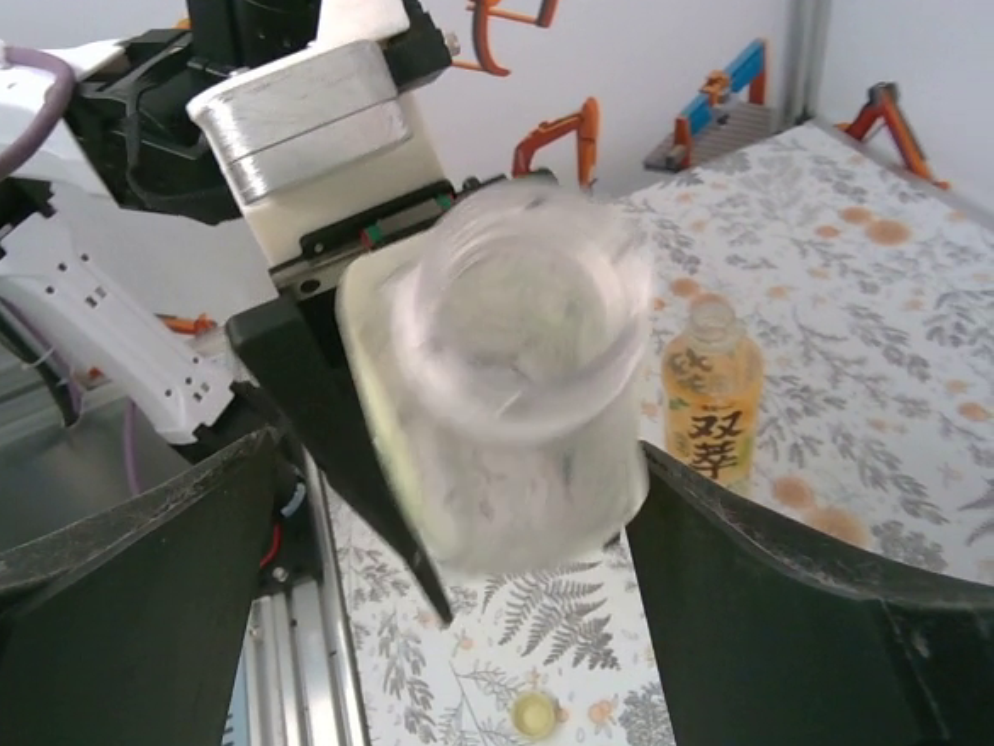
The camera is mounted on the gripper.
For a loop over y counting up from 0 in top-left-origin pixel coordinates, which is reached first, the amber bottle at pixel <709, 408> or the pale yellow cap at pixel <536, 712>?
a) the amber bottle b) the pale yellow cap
a
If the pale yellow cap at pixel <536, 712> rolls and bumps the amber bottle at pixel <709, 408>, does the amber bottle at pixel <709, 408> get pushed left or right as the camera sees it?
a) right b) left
a
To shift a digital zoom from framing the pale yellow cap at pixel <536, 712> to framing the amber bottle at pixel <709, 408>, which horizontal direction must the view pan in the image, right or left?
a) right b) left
a
